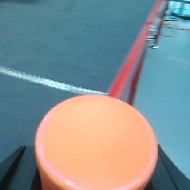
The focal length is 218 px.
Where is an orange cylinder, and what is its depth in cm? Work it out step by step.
Location: (96, 147)
Edges: (35, 153), (157, 153)
Size in the image = 157 - 35 = 122 px
Real size ≈ 4.7 cm
Distance = focal length * real size / size in the image = 218 * 4.7 / 122 = 8.4 cm
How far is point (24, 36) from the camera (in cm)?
97.4
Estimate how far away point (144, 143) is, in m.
0.088
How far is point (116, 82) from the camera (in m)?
0.711
